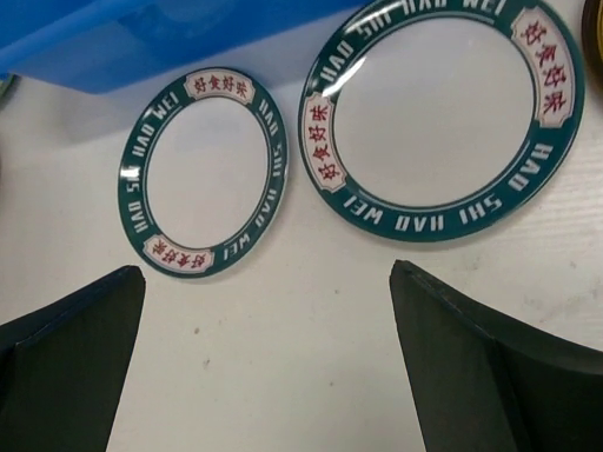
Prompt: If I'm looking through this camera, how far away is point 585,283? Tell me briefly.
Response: Close to 263 millimeters.

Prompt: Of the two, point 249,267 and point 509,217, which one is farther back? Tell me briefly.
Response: point 249,267

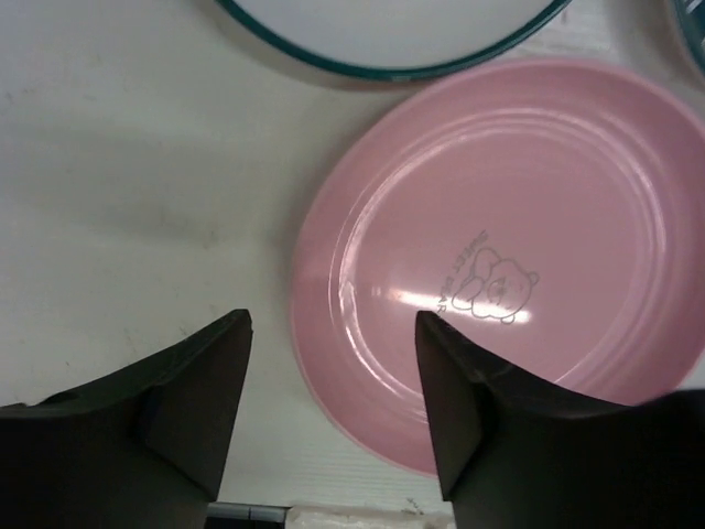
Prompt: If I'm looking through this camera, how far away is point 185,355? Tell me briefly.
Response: Close to 98 millimeters.

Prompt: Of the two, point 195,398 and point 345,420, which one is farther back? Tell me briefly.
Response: point 345,420

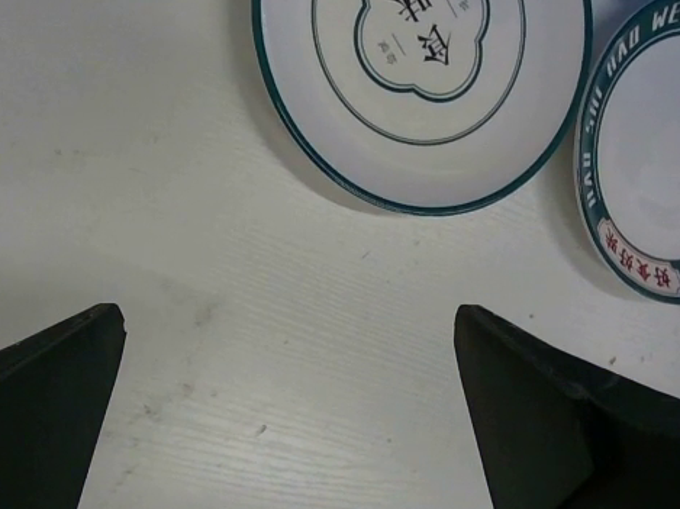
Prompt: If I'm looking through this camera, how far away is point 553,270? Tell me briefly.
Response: Close to 326 millimeters.

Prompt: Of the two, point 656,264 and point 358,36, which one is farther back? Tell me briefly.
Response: point 656,264

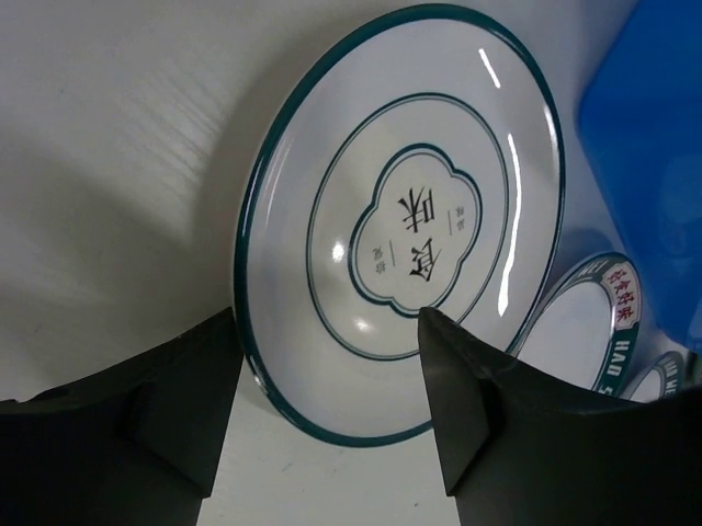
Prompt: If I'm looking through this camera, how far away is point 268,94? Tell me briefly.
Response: Close to 138 millimeters.

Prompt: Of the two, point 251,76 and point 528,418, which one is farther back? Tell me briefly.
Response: point 251,76

